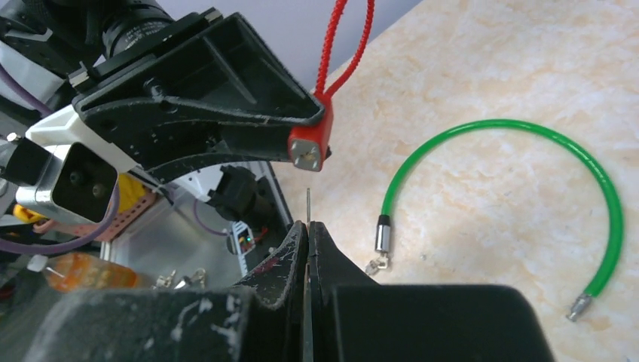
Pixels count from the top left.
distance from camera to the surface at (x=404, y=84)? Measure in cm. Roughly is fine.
About 65cm from the camera.
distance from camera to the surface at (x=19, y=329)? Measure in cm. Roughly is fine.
About 257cm from the camera.
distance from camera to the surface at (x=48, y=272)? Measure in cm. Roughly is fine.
About 66cm from the camera.
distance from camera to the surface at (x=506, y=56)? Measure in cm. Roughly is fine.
About 56cm from the camera.
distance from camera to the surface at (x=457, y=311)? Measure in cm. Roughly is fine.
About 3cm from the camera.
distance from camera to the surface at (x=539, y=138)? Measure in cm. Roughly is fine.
About 46cm from the camera.
